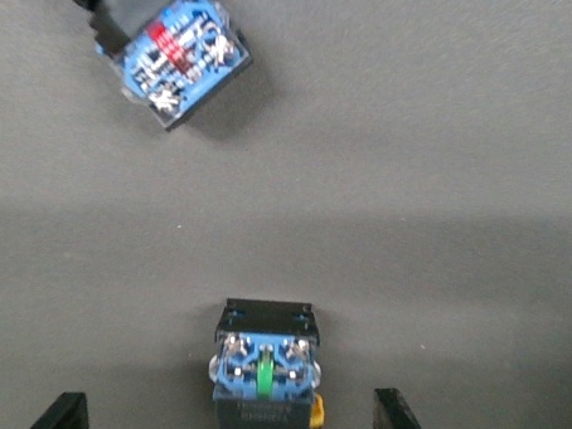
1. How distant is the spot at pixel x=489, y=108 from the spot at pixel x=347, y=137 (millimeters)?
48 millimeters.
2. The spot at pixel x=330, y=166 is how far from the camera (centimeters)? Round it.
17 centimeters.
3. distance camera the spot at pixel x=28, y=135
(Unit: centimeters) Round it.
17 centimeters.
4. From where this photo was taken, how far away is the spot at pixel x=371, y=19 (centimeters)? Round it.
16 centimeters.
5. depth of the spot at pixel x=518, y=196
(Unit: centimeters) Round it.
17 centimeters.
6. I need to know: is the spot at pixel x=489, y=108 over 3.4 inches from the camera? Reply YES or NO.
YES.
